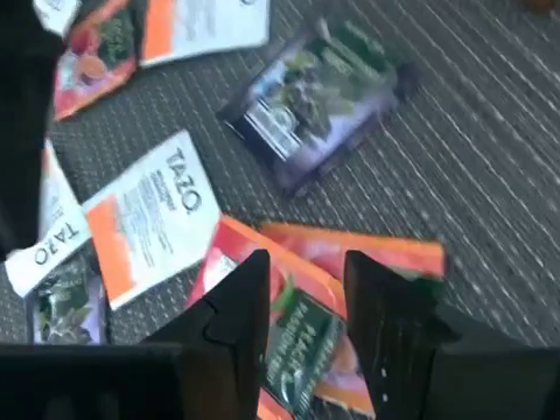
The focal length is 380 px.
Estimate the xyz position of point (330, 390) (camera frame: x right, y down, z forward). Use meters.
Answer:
(0.017, 0.060, 0.126)

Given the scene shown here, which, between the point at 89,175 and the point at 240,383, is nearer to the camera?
the point at 240,383

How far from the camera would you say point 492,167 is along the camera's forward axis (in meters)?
0.124

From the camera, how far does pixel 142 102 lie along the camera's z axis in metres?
0.218

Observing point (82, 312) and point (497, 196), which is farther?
point (82, 312)

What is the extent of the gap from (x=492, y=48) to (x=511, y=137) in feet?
0.112

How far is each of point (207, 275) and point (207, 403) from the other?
0.124 metres

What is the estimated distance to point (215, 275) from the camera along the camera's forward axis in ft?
0.527

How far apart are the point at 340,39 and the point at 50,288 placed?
20.5 centimetres

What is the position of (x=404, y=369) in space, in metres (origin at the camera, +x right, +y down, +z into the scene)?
(0.025, 0.032, 0.076)

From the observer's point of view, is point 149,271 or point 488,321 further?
point 149,271

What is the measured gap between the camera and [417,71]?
0.471 feet

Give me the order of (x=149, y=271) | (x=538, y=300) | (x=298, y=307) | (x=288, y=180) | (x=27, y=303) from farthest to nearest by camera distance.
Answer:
(x=27, y=303), (x=149, y=271), (x=288, y=180), (x=298, y=307), (x=538, y=300)

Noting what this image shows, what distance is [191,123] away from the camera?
0.640 feet

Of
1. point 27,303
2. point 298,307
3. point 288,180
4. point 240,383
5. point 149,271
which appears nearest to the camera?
point 240,383

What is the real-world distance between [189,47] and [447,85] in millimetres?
140

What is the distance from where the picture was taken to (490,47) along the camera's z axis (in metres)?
0.133

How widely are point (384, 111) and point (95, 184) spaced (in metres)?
0.169

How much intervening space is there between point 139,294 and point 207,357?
0.155m

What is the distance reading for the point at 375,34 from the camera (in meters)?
0.156

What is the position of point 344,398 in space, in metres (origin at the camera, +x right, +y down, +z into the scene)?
(0.021, 0.061, 0.123)

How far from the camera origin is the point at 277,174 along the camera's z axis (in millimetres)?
161

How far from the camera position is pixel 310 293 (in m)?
0.134
